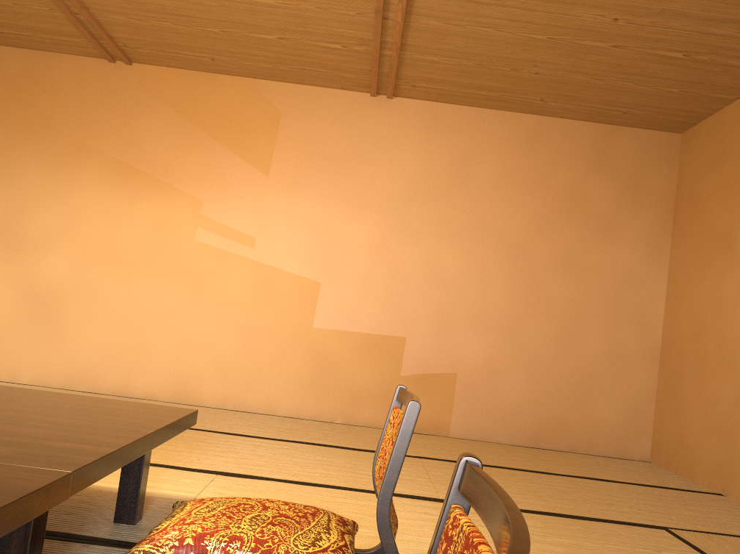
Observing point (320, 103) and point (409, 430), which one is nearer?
point (409, 430)

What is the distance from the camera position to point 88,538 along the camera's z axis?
1870 millimetres

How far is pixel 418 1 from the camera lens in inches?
140

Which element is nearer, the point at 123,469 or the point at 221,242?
the point at 123,469

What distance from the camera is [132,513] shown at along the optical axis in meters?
2.03

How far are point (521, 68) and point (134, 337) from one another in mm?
3309

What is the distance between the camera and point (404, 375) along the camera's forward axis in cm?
483

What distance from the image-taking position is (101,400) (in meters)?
2.17

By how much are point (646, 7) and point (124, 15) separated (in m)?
3.10

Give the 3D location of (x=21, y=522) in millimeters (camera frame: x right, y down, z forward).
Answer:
(-574, 404, 1065)

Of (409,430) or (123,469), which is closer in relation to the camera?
(409,430)

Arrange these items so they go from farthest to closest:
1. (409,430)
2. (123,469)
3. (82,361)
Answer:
(82,361), (123,469), (409,430)

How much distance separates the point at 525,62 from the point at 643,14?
0.85m

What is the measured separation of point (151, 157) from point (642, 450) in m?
4.28

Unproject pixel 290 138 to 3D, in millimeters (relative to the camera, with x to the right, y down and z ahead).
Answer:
(-605, -1050, 4967)

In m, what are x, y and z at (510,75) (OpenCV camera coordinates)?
(0.93, -1.34, 4.36)

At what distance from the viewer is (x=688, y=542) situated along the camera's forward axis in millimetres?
2657

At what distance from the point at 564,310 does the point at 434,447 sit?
1508mm

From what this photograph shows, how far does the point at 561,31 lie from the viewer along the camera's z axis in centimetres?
369

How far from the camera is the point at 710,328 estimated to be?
423cm

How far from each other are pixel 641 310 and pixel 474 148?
5.75 feet

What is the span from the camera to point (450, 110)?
5008mm

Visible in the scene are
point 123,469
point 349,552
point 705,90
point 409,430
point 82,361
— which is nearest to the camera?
point 409,430
